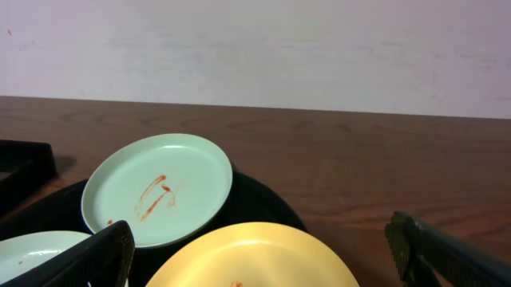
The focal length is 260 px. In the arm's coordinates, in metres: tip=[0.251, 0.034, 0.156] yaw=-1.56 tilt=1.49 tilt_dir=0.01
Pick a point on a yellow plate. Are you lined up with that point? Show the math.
Yellow plate: pixel (254, 254)
Spot straight below the gripper: below the image
Offset right in the image ≈ -0.001 m
Offset up in the image ≈ 0.104 m
Image right, in the arm's axes = (cos(yaw), sin(yaw)) = (cos(-1.56), sin(-1.56)) = (0.011, -1.000)
Image up, in the arm's axes = (-sin(yaw), cos(yaw)) = (1.000, 0.011)
Move = offset right · image right + offset up · image up = -0.001 · (0.011, -1.000) + 0.104 · (1.000, 0.011) = (0.104, 0.002) m
Target = tip + move = (0.251, 0.034) + (0.104, 0.002) = (0.355, 0.036) m
Length of the move = √(0.104² + 0.002²) = 0.104 m
Lined up (within 0.02 m)? 0.104 ≥ 0.02, so no
